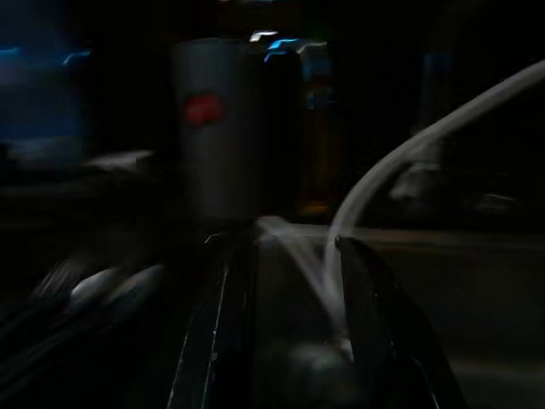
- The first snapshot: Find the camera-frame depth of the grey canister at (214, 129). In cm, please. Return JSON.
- {"result_cm": 46.3}
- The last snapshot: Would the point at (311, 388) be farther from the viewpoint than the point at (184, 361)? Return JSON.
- {"result": true}
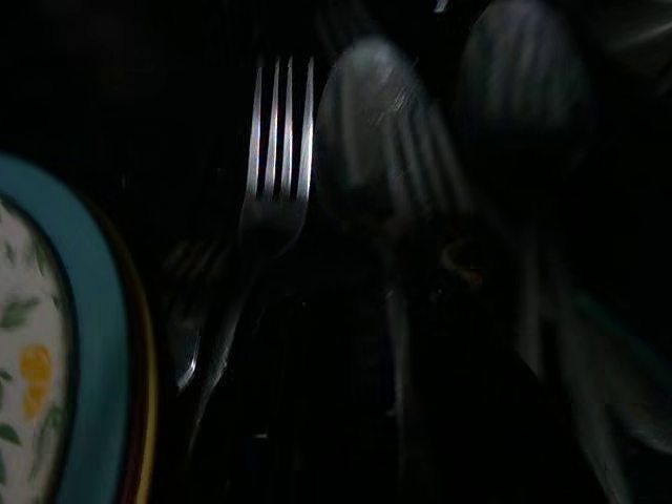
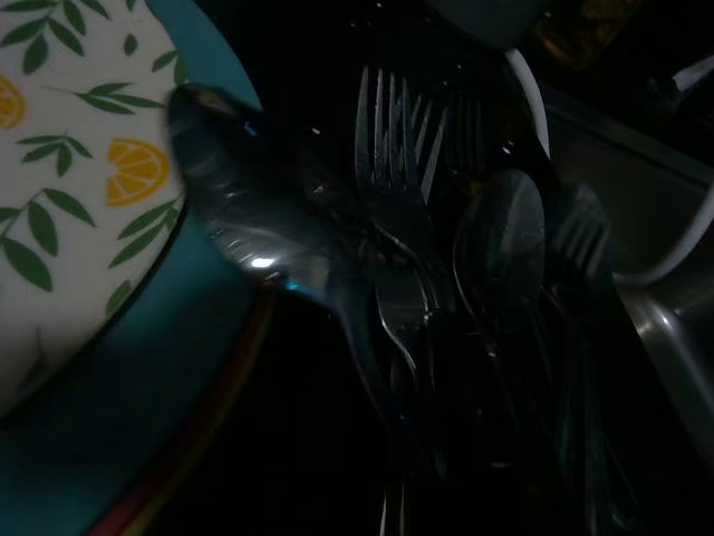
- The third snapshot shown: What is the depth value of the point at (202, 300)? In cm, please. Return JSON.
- {"result_cm": 8.9}
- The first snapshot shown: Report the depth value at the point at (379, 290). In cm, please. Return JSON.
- {"result_cm": 7.8}
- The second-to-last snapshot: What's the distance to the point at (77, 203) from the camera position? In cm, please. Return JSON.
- {"result_cm": 11.7}
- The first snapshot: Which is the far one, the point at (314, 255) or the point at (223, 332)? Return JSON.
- {"result": "point at (314, 255)"}
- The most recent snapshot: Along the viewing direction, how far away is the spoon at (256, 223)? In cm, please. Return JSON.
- {"result_cm": 9.8}
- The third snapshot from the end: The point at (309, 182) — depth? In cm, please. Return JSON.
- {"result_cm": 53.1}
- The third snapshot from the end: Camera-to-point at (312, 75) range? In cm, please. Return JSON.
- {"result_cm": 47.9}
